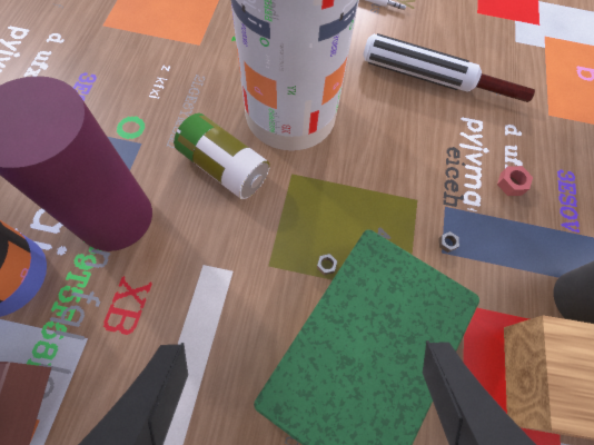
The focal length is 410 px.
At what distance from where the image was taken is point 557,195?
0.808 ft

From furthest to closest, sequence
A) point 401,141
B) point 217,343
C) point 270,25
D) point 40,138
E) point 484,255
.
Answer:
point 401,141
point 484,255
point 217,343
point 270,25
point 40,138

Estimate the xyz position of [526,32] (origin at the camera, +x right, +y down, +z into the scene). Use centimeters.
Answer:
(17.4, -14.3, 30.1)

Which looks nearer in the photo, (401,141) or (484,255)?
(484,255)

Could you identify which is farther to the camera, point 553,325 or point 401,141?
point 401,141

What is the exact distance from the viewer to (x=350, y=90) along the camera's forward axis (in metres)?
0.272

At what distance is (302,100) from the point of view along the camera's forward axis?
0.688 feet

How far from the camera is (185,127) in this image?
0.740 ft

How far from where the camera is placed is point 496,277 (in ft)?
0.735

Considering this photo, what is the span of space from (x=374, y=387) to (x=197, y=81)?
0.703 ft

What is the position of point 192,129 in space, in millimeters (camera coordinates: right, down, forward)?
(-57, -51, 225)

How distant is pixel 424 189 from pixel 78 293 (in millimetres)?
200

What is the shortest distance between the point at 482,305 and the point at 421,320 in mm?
52

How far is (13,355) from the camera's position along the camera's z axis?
0.200 metres

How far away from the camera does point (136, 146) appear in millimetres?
249

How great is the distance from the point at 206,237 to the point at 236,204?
0.085 feet

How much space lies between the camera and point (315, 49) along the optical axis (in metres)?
0.180
